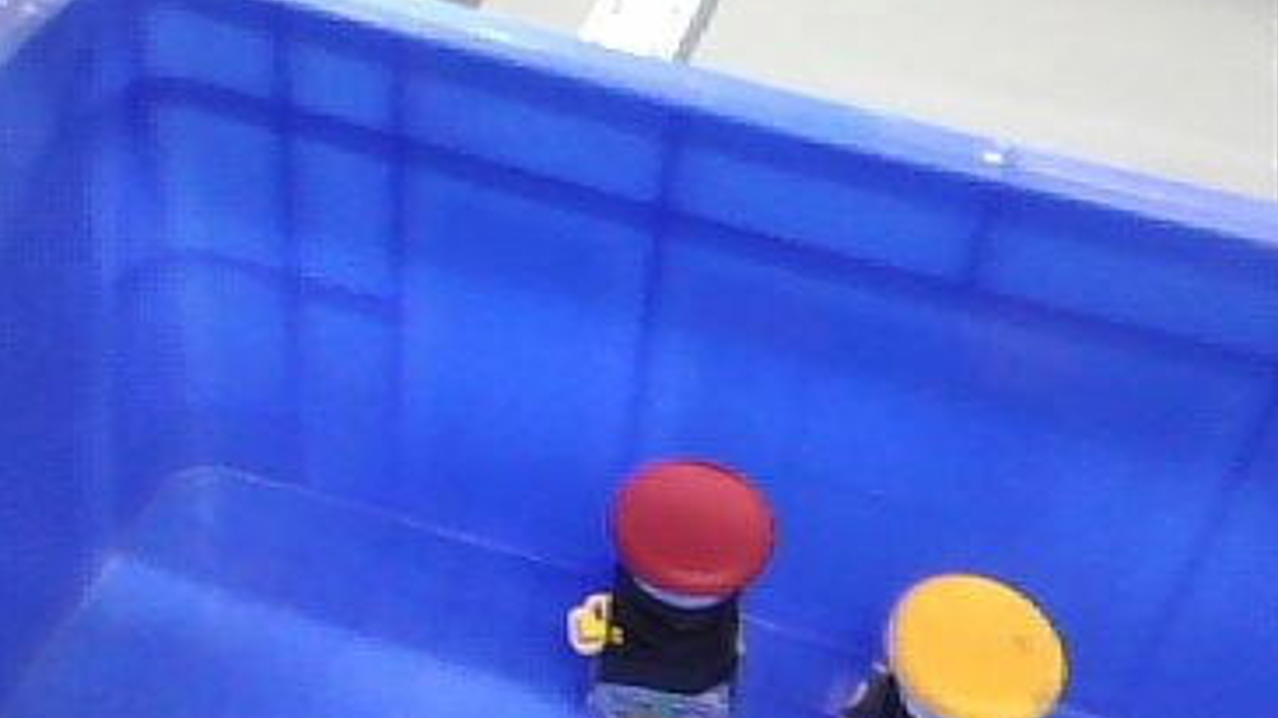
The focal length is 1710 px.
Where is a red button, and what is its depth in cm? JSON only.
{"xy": [695, 530], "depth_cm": 38.2}
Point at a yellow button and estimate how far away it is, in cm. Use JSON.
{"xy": [975, 653], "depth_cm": 36.1}
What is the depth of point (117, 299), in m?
0.418
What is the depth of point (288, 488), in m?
0.473
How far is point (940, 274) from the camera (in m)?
0.367
